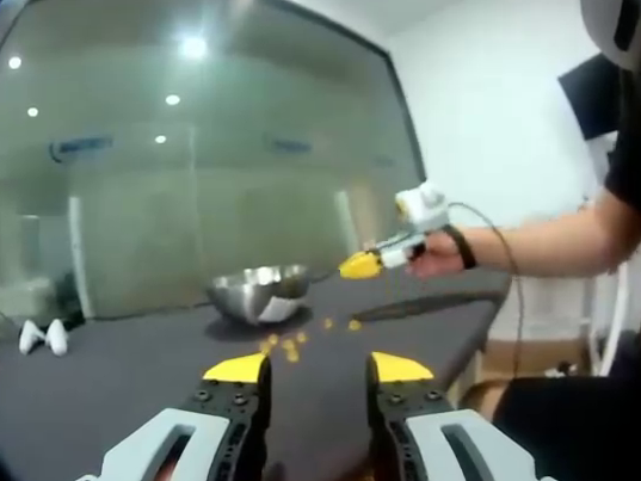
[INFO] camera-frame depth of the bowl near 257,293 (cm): 36
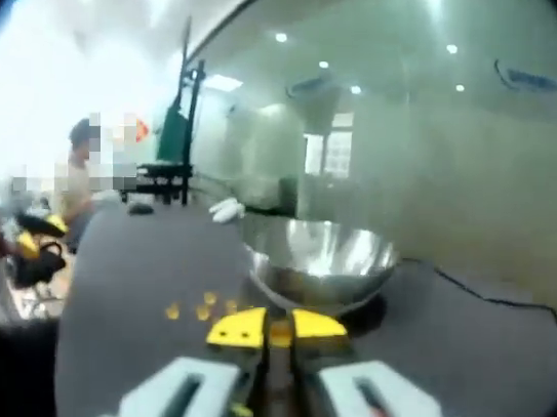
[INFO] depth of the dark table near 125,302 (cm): 20
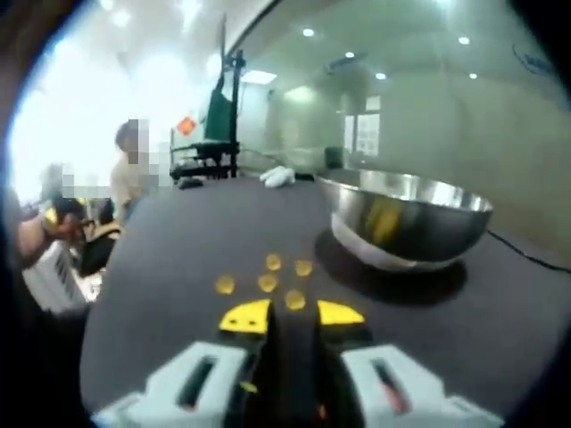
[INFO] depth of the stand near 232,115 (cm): 82
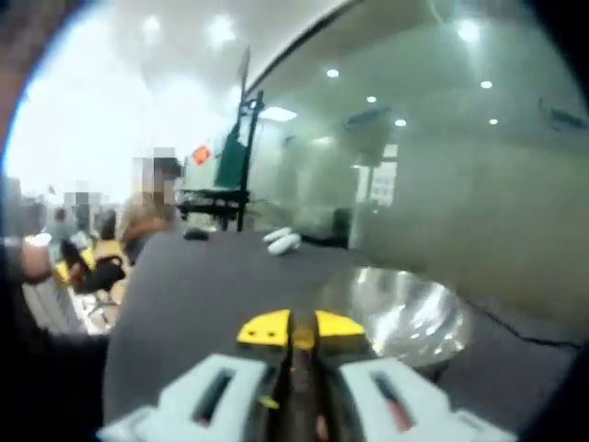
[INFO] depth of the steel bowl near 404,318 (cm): 21
